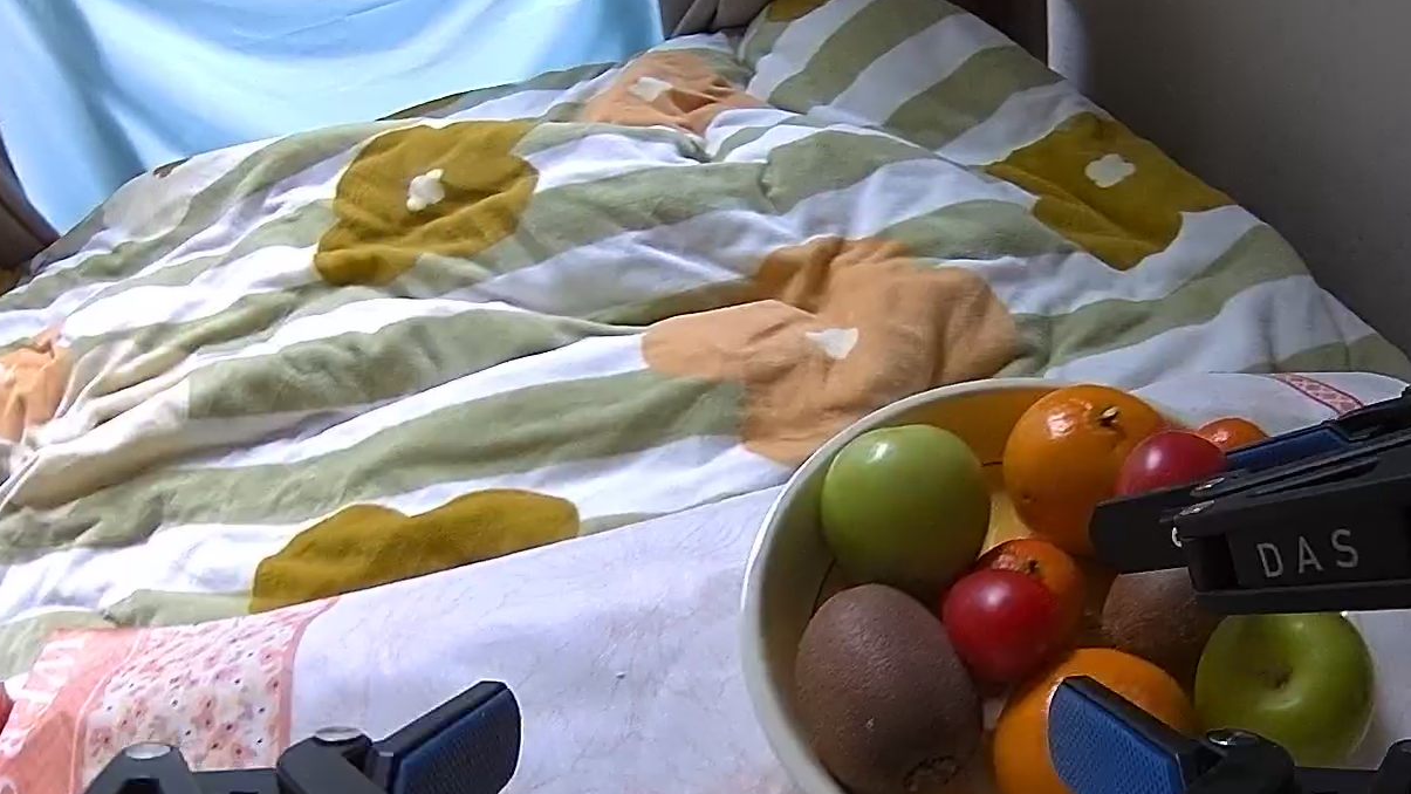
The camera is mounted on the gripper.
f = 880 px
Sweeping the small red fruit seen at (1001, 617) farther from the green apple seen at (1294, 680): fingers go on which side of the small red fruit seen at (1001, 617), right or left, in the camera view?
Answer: Right
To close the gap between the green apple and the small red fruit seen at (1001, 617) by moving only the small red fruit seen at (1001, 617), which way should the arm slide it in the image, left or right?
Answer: Right
